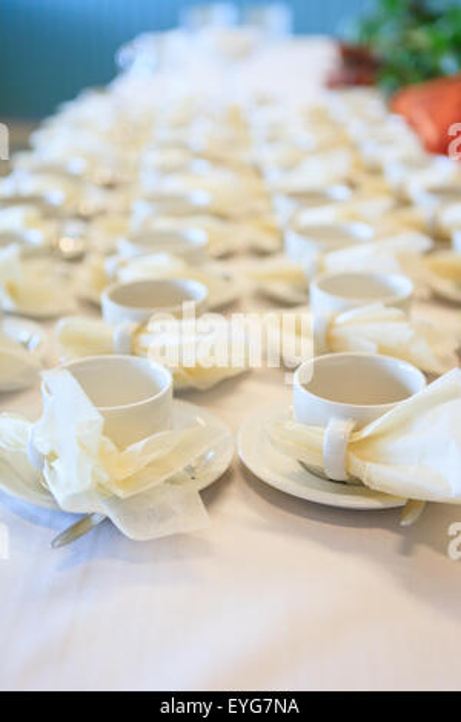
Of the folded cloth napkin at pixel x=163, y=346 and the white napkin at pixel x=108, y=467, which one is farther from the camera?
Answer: folded cloth napkin
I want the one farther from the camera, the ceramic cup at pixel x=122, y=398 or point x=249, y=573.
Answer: ceramic cup at pixel x=122, y=398
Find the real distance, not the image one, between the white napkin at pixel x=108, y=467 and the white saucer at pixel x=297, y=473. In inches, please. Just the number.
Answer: 5.0
